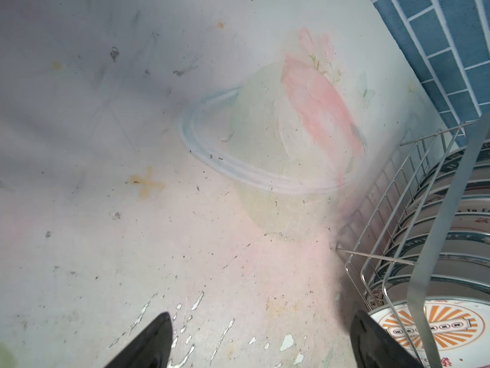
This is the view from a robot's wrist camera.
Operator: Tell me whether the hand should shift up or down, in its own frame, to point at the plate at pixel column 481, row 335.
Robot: down
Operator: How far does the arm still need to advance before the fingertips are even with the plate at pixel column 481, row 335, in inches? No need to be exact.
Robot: 3
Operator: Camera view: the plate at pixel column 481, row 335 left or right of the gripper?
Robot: right
